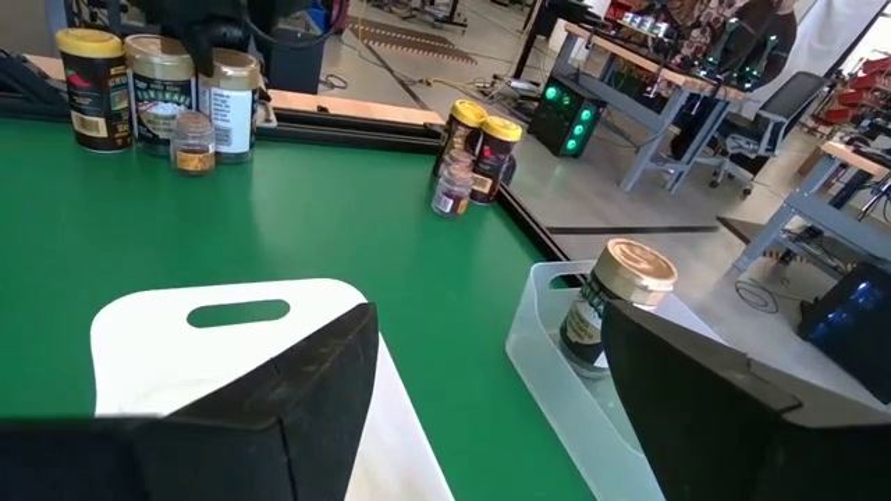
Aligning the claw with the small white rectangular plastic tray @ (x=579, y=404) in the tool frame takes 8.5 cm to the right and 15.6 cm down.
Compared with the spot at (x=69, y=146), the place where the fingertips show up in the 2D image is lower.
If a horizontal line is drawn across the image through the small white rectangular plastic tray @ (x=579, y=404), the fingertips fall above it.
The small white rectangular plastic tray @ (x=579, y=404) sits 24.0 cm from the gripper's fingertips.
